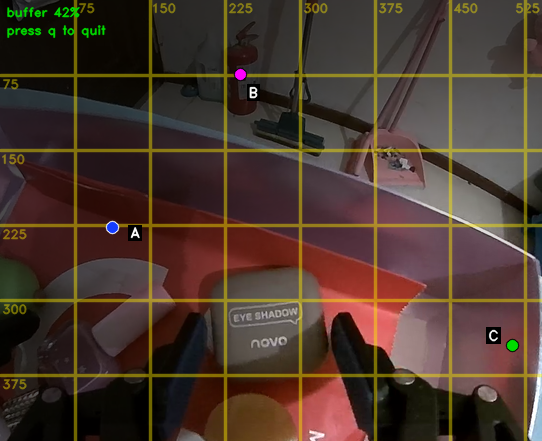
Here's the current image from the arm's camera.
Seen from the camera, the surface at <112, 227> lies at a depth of 15.2 cm.
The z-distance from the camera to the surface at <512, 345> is 8.4 cm.
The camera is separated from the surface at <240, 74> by 104.0 cm.
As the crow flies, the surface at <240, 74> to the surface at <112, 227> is 105.3 cm.
